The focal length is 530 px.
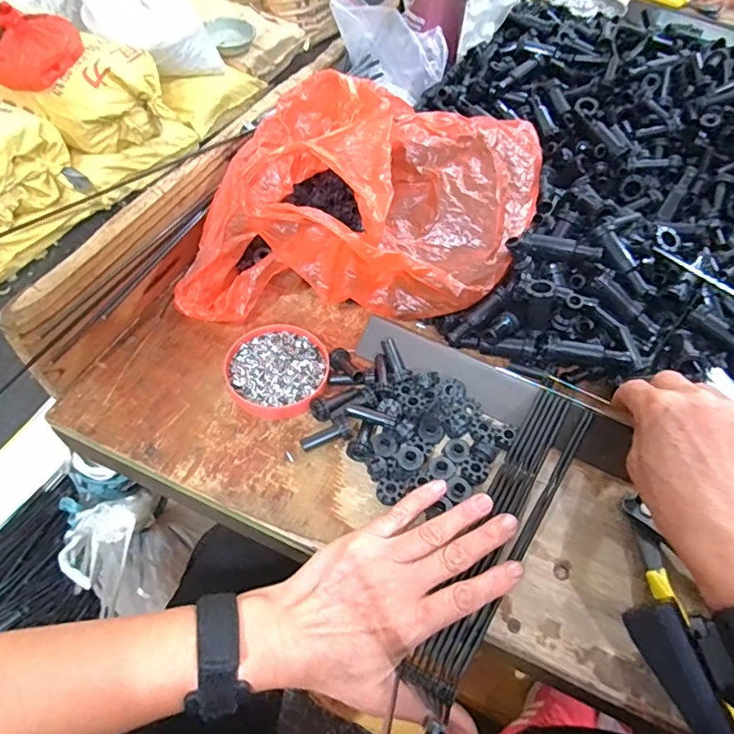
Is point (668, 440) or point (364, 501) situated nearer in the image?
point (668, 440)

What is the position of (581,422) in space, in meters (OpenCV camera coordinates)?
(0.160, 0.041, 0.392)

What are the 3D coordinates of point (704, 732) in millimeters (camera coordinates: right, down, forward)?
(167, 181, 261)

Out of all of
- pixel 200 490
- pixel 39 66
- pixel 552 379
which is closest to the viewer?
pixel 200 490

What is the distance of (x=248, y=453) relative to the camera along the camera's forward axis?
1.288ft

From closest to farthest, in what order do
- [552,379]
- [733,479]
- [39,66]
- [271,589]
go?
[733,479], [271,589], [552,379], [39,66]

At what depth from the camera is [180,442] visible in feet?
1.297

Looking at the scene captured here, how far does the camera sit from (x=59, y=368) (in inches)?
15.92

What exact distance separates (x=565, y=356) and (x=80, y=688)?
1.260 ft

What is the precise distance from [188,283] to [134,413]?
11.2 cm

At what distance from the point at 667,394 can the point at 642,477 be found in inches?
2.02

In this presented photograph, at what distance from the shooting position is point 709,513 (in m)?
0.275

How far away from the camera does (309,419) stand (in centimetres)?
41.2

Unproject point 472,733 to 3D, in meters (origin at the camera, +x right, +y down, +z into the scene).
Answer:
(0.061, 0.213, 0.307)

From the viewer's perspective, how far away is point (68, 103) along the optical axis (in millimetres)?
1558

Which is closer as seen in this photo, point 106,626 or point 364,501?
point 106,626

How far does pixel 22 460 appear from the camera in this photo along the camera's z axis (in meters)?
1.208

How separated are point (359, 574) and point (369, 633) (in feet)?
0.107

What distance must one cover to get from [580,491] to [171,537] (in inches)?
16.46

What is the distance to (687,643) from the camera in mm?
272

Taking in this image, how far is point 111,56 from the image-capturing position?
154.5cm

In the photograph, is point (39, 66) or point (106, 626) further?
point (39, 66)

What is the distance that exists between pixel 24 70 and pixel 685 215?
68.89 inches
